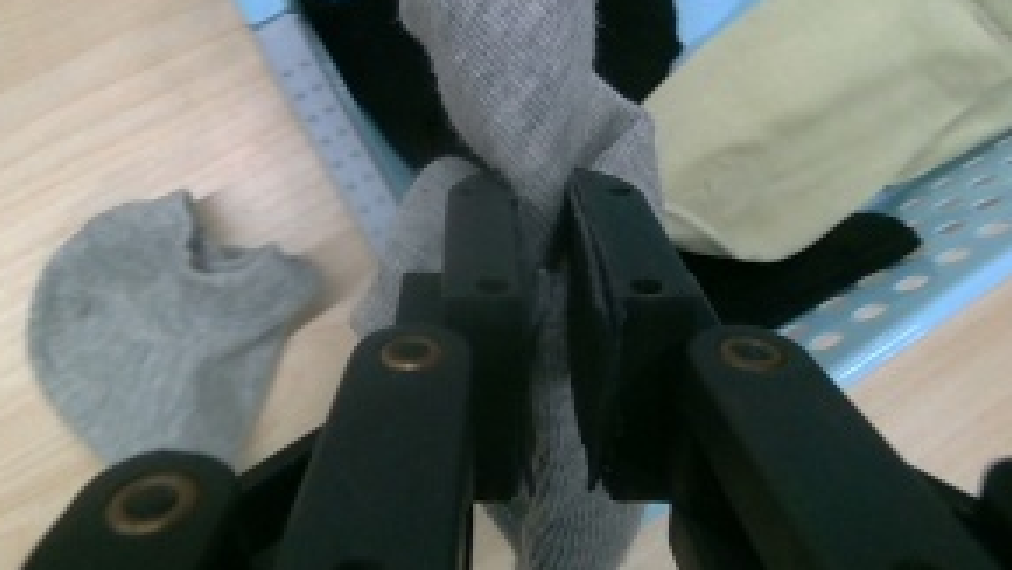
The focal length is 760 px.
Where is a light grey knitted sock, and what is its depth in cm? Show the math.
Location: (162, 309)
Endpoints: (44, 276), (267, 387)
Span in the image = √((267 − 44)² + (387 − 276)²) = 249 px
True span ≈ 7.5 cm
Distance = focal length × true span / span in the image = 760 × 7.5 / 249 = 22.9 cm
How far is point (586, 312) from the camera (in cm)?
8.5
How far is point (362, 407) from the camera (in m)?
0.063
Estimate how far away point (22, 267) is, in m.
0.240
